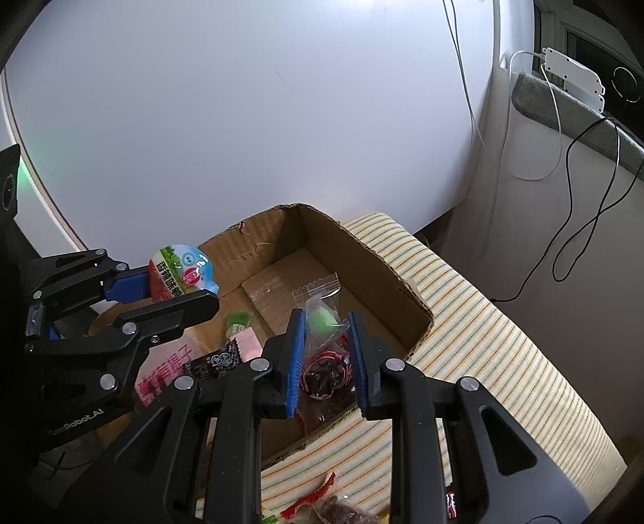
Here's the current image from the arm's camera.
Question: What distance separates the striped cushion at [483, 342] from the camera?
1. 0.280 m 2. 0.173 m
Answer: 2

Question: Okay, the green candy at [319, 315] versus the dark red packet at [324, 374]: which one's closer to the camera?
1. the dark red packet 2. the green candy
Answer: 2

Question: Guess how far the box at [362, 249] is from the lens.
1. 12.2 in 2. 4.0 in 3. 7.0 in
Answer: 3

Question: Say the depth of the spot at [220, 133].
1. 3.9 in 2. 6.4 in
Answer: 2

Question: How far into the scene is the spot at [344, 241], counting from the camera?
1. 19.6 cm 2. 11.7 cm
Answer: 1

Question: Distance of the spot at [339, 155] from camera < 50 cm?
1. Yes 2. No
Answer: 1

